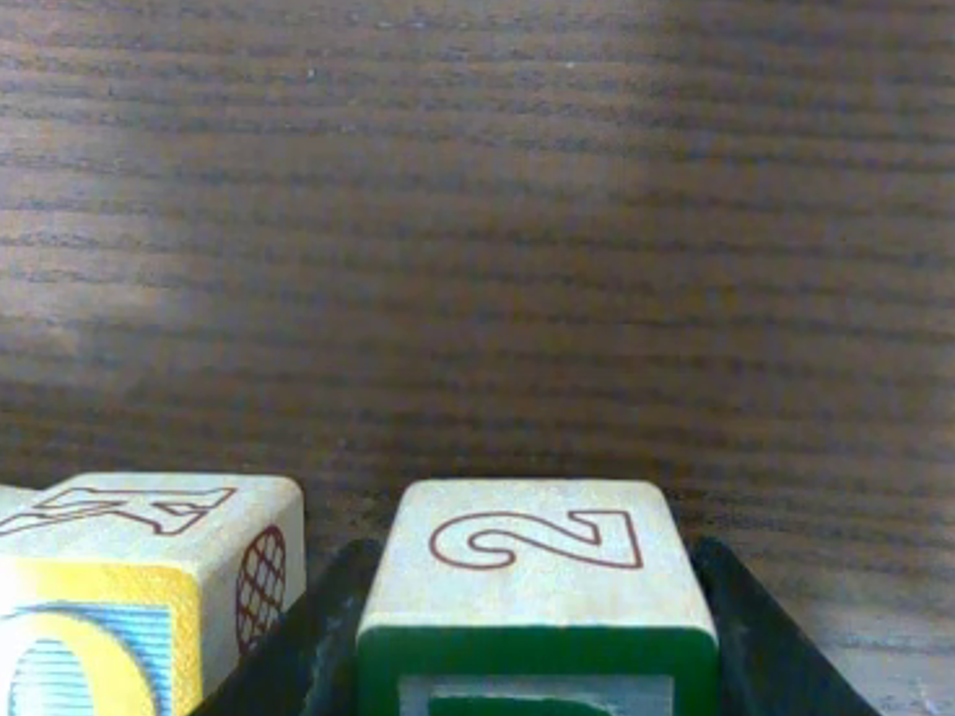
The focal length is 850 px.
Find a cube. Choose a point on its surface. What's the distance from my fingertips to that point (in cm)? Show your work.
Where the fingertips would meet: pixel (511, 592), depth ≈ 9.5 cm
Cube: pixel (533, 631), depth ≈ 6.8 cm
Ahead = object depth − fingertip depth = 6.8 − 9.5 = -2.7 cm
Right of the fingertips ≈ 0.2 cm
Down from the fingertips ≈ -0.6 cm
Total distance = √(ahead² + right² + down²) = √((-2.7)² + 0.2² + (-0.6)²) = 2.8 cm
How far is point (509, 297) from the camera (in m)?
0.102
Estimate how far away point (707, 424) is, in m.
0.101
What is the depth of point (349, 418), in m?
0.104
